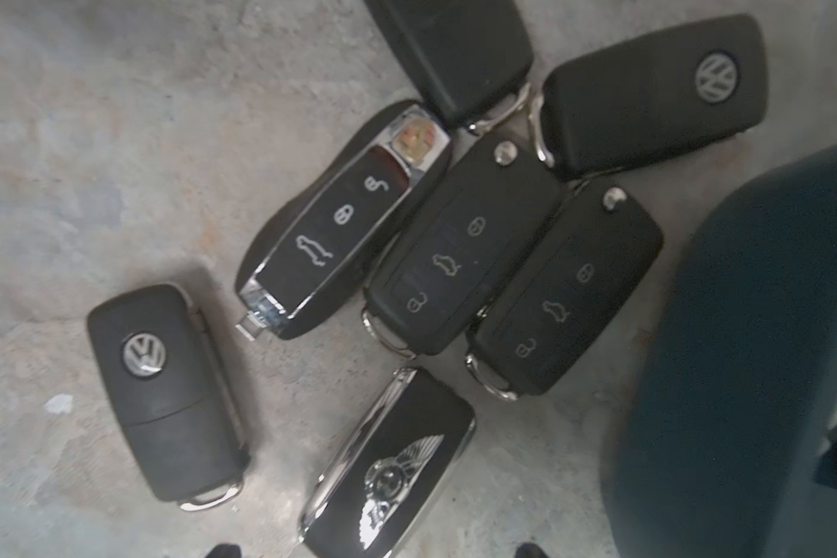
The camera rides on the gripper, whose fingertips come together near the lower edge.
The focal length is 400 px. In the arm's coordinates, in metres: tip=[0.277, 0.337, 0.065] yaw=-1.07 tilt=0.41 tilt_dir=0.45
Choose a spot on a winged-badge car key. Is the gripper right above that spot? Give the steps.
Winged-badge car key: at (389, 480)
Spot straight below the gripper: (376, 489)
Gap right in the image ≈ 0.004 m
Gap up in the image ≈ 0.003 m
Image right, in the arm's axes = (cos(yaw), sin(yaw)) = (cos(-1.07), sin(-1.07)) = (0.480, -0.877)
Image up, in the arm's axes = (-sin(yaw), cos(yaw)) = (0.877, 0.480)
Move = gap right · image right + gap up · image up = 0.004 · (0.480, -0.877) + 0.003 · (0.877, 0.480) = (0.005, -0.002) m
Target = tip + move = (0.277, 0.337) + (0.005, -0.002) = (0.282, 0.335) m
Length of the move = √(0.005² + (-0.002)²) = 0.005 m
Lined up (within 0.02 m)? 0.005 < 0.02, so yes
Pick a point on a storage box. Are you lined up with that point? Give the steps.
Storage box: at (749, 387)
Spot straight below the gripper: (376, 489)
Gap right in the image ≈ 0.082 m
Gap up in the image ≈ 0.039 m
Image right, in the arm's axes = (cos(yaw), sin(yaw)) = (cos(-1.07), sin(-1.07)) = (0.480, -0.877)
Image up, in the arm's axes = (-sin(yaw), cos(yaw)) = (0.877, 0.480)
Move = gap right · image right + gap up · image up = 0.082 · (0.480, -0.877) + 0.039 · (0.877, 0.480) = (0.074, -0.053) m
Target = tip + move = (0.277, 0.337) + (0.074, -0.053) = (0.351, 0.284) m
Length of the move = √(0.074² + (-0.053)²) = 0.091 m
Lined up (within 0.02 m)? 0.091 ≥ 0.02, so no
